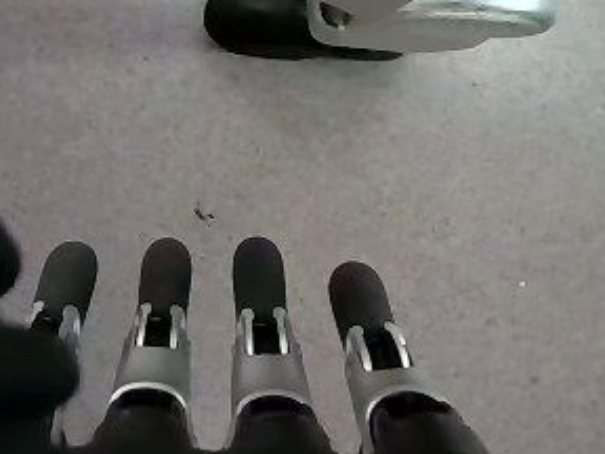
Prompt: How far does the surface at (x=414, y=316) lie from the point of view of this shot in cm?
Response: 70.6 cm

Prompt: Estimate depth: the surface at (x=120, y=242). Measure in cm.
Response: 66.1 cm

Prompt: distance from camera to the surface at (x=446, y=373) in cm?
Response: 72.3 cm

Prompt: Looking at this photo, what's the depth of the surface at (x=337, y=377) in cm?
Response: 71.7 cm

Prompt: Work out how far the surface at (x=316, y=66) is from the camera's viewpoint. Measure in cm.
Response: 64.2 cm

Prompt: What's the distance to the surface at (x=198, y=267) from the camera position in cm?
Response: 67.4 cm

